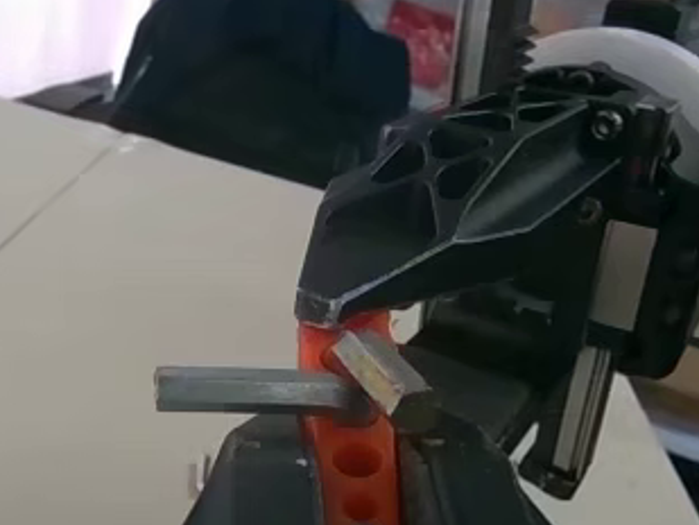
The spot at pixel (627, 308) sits 0.16 metres from the camera.
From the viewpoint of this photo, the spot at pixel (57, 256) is 0.48 metres away.
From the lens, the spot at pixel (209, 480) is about 0.08 metres away.
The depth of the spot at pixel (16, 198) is 0.54 metres.
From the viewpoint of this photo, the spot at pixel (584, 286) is 0.16 metres away.
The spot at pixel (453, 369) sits 0.16 metres from the camera.
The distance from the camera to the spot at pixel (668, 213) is 0.15 metres.
